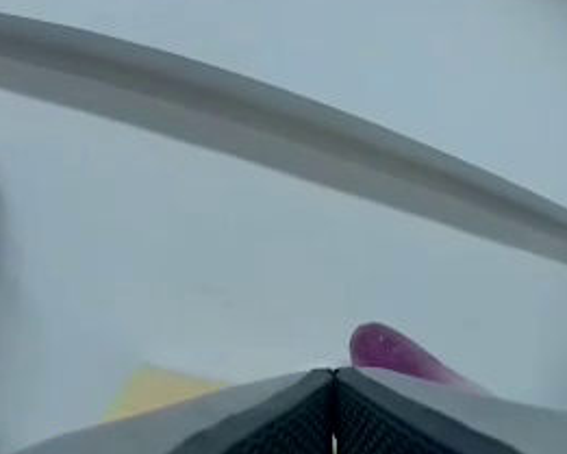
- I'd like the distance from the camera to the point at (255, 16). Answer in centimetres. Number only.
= 79.9
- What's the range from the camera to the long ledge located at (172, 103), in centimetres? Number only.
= 91.3
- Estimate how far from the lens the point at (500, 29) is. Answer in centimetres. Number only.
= 96.3
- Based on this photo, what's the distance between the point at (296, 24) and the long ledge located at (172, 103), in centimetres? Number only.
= 42.0
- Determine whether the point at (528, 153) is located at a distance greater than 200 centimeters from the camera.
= No.
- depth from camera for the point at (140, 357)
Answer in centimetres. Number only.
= 84.2
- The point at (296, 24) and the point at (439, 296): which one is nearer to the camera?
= point at (296, 24)
